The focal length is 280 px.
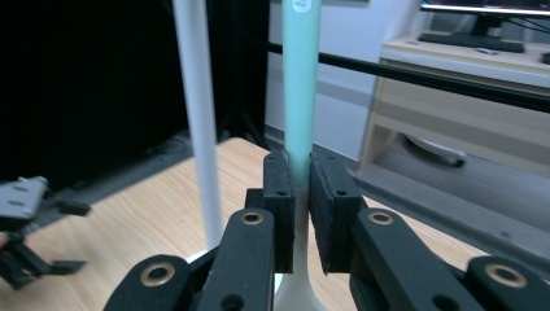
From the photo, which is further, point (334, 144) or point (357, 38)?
point (334, 144)

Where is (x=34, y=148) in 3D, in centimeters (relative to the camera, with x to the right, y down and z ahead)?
(-103.0, -3.4, 120.1)

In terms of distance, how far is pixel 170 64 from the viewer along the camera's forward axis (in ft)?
5.126

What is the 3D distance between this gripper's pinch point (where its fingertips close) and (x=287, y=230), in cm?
3.7

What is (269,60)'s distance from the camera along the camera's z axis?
1737mm

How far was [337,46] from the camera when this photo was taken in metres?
1.454

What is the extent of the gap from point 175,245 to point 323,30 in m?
1.354

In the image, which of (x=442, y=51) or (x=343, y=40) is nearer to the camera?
(x=442, y=51)

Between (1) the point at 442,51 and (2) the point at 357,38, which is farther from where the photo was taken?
(2) the point at 357,38

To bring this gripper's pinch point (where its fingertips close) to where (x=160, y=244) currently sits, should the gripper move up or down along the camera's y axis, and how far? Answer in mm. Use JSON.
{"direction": "down", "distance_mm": 141}

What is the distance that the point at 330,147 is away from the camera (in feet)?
5.706

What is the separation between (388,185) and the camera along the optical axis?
157.2 cm

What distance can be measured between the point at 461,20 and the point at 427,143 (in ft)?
2.666

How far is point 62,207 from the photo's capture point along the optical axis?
40.3 cm

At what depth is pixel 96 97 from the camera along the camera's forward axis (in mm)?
1318

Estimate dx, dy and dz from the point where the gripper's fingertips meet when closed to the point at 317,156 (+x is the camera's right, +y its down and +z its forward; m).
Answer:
(0.006, -0.008, -0.014)

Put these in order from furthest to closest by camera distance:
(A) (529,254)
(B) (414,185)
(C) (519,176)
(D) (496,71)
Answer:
(C) (519,176), (B) (414,185), (A) (529,254), (D) (496,71)

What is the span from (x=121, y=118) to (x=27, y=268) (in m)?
1.271

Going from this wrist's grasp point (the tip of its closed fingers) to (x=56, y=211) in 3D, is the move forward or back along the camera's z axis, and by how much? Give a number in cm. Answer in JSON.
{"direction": "forward", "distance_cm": 28.3}

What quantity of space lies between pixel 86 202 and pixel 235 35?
1085mm

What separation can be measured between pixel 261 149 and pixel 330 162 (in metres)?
0.652

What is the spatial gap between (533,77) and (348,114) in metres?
0.767

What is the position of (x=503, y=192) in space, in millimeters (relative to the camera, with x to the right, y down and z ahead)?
(1280, 202, 1552)

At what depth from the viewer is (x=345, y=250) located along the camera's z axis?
0.079 meters

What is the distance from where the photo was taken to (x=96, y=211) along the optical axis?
53.5cm

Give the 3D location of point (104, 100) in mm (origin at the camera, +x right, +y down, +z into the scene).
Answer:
(-818, -270, 1352)

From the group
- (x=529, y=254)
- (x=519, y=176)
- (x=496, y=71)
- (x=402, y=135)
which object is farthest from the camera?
(x=402, y=135)
